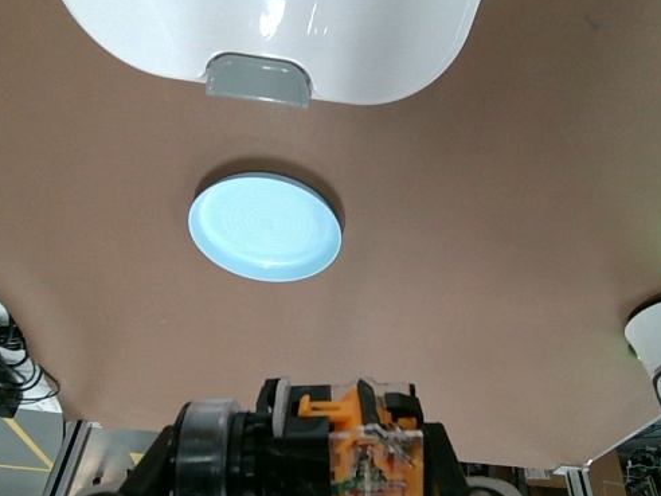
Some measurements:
Operator: closer to camera: the spot at pixel x=574, y=472 or the spot at pixel x=129, y=118?
Robot: spot at pixel x=129, y=118
Operator: closer to camera: the spot at pixel x=453, y=273 or the spot at pixel x=437, y=39?
Robot: spot at pixel x=437, y=39
Operator: closer to camera: the spot at pixel x=238, y=227 or the spot at pixel x=458, y=23?
Robot: spot at pixel x=458, y=23
Operator: What's the depth of the spot at pixel x=487, y=62 in this frame? Measure in cm. Leave out the unit.
Robot: 46.8
